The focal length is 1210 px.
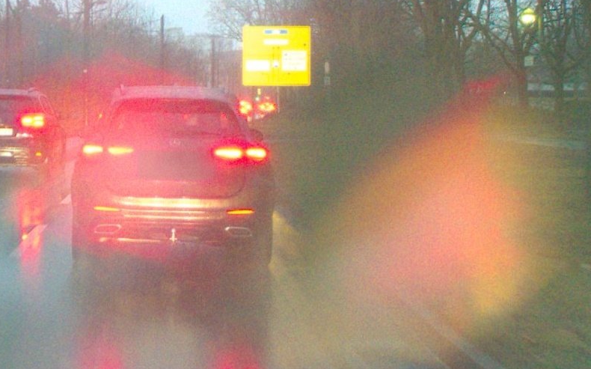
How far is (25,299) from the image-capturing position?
9573 mm

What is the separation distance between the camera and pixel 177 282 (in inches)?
397

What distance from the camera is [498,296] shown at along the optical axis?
9.05 metres

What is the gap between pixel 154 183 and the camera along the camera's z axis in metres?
10.1

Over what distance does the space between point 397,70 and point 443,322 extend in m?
55.2

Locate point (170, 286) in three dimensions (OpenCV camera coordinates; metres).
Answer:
(-1.05, 0.81, 10.09)

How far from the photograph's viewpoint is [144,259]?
33.2ft

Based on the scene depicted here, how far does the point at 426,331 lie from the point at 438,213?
22.3 ft

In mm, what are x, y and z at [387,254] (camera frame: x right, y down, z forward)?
(810, 591, 11050)

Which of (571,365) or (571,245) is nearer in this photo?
(571,365)

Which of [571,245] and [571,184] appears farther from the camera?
[571,184]

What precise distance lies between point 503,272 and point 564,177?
1258 cm

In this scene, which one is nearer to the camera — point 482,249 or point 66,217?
point 66,217

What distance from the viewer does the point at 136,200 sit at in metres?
10.0

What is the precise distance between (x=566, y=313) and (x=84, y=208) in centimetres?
392

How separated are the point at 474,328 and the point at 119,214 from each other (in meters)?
3.42

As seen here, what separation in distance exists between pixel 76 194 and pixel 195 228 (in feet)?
3.38

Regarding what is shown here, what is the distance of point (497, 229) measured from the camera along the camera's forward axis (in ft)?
44.4

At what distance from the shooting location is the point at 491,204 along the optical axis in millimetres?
16778

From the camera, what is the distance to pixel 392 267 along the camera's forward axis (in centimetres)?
1061

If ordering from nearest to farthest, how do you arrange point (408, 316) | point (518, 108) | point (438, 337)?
point (438, 337), point (408, 316), point (518, 108)

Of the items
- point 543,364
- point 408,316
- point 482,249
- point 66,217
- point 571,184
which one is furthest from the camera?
point 571,184

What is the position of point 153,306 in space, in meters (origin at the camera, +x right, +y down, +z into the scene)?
(-1.18, 0.96, 10.05)
